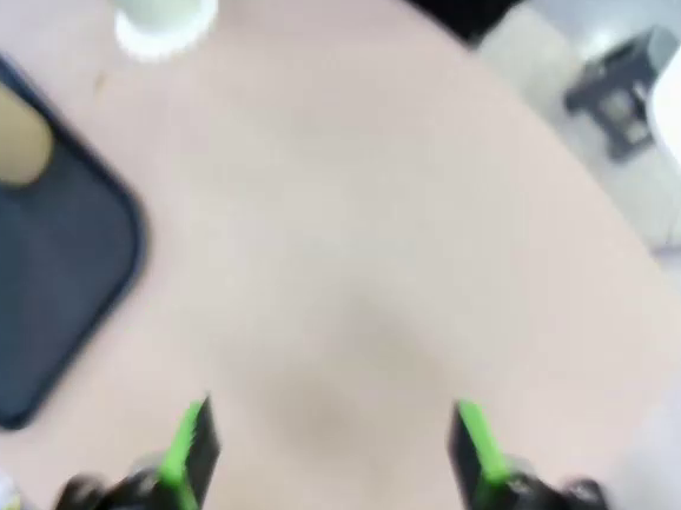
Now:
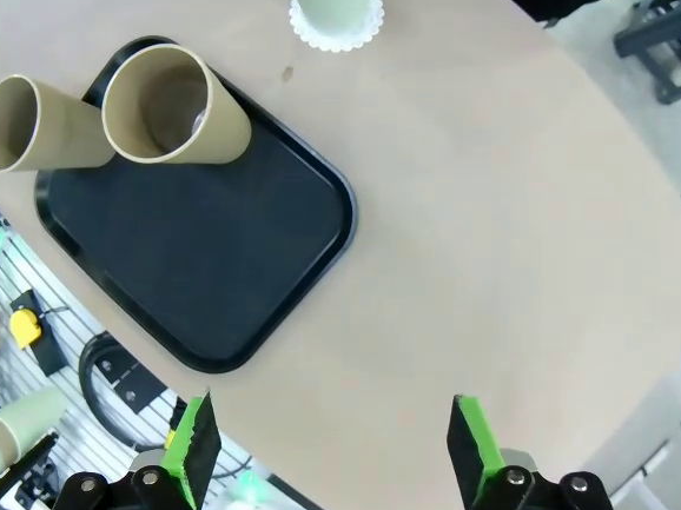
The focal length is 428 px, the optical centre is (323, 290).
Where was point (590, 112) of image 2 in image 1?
[483, 110]
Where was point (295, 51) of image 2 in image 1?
[112, 57]
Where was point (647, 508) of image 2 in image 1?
out of view
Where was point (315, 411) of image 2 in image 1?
hidden
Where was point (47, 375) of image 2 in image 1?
out of view
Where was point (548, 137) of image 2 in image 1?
[418, 142]
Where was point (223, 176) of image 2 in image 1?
[22, 198]
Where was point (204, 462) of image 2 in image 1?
on the gripper
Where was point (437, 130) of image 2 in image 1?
[260, 137]
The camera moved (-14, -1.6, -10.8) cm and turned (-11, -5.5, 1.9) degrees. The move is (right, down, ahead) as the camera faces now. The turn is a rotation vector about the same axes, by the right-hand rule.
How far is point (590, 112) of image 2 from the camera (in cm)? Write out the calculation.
Match in image 1: (483, 110)
Lens distortion: too large to triangulate
Depth ≈ 38.0 cm
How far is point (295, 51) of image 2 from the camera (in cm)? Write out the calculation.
Match in image 1: (112, 57)
Lens distortion: too large to triangulate
Depth ≈ 39.2 cm
